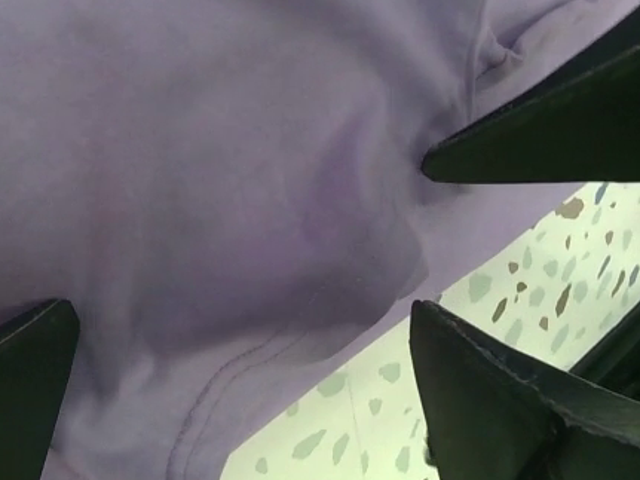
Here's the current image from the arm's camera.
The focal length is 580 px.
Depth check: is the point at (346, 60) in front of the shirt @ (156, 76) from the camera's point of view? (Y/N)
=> N
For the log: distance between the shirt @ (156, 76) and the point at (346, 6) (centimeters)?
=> 6.2 centimeters
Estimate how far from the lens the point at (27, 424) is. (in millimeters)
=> 114 millimeters
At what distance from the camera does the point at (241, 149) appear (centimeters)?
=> 16.4 centimeters
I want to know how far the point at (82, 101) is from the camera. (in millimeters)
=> 130 millimeters
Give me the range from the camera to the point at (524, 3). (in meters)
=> 0.231 meters
